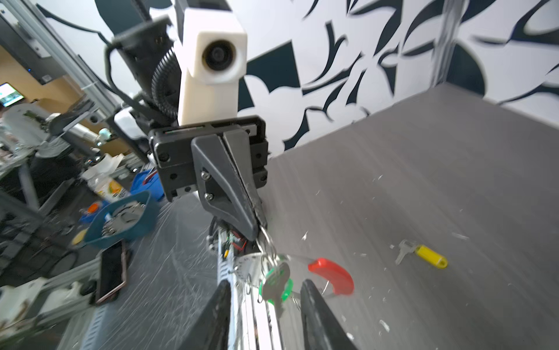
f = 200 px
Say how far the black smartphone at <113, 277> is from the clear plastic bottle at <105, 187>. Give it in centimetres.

32.8 cm

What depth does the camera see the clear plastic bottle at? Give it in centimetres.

72.7 cm

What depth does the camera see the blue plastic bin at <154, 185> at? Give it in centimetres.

79.1 cm

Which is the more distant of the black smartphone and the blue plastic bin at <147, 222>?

The blue plastic bin

